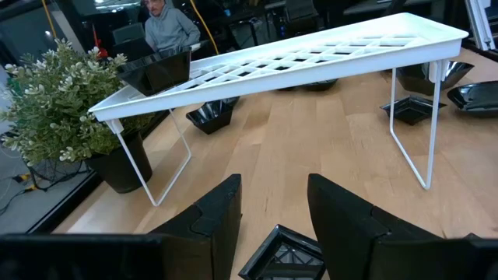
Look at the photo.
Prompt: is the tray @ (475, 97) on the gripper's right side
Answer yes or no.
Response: Yes.

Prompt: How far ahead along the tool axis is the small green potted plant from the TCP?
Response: 19.4 cm.

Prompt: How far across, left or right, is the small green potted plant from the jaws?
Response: Left: 23.0 cm.

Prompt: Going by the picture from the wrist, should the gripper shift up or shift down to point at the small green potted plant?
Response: Up.

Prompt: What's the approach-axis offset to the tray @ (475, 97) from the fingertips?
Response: 24.1 cm.

